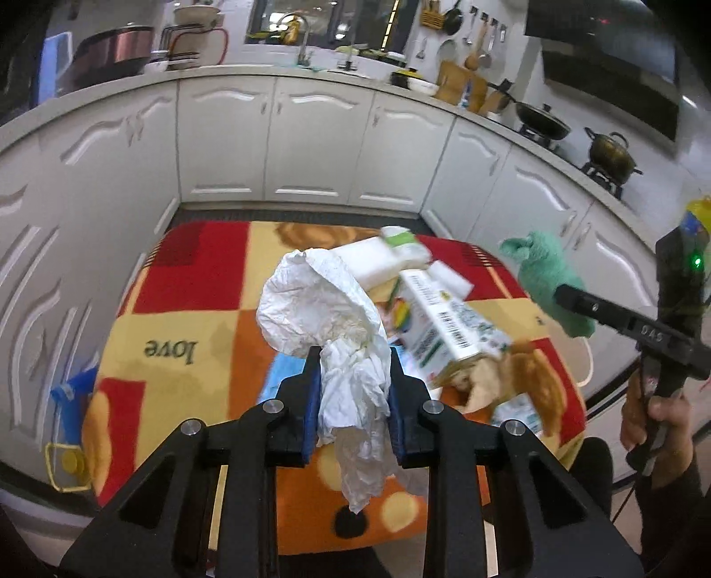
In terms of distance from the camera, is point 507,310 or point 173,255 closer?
point 173,255

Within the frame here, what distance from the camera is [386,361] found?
102 mm

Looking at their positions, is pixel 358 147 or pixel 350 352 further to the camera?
pixel 358 147

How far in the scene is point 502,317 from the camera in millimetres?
350

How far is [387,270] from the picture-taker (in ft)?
1.068

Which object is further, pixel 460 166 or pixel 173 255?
pixel 460 166

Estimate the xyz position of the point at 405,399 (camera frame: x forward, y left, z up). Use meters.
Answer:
(0.084, -0.017, -0.035)

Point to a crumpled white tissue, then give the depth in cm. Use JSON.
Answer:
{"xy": [325, 311], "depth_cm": 11.7}

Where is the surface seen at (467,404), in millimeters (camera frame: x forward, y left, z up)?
(216, -104, -102)

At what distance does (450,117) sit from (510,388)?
55.86 inches

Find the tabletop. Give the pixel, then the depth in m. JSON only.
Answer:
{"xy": [187, 311], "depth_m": 0.249}

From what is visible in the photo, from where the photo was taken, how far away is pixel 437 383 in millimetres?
223

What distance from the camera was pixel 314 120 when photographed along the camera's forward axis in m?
1.078

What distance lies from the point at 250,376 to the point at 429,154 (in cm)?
146.7

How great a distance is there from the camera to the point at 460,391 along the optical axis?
0.246 metres

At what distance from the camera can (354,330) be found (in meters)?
0.111

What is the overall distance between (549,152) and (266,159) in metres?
1.217

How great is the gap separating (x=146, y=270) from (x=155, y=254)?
1.28 inches

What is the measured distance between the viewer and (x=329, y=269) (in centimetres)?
11.6
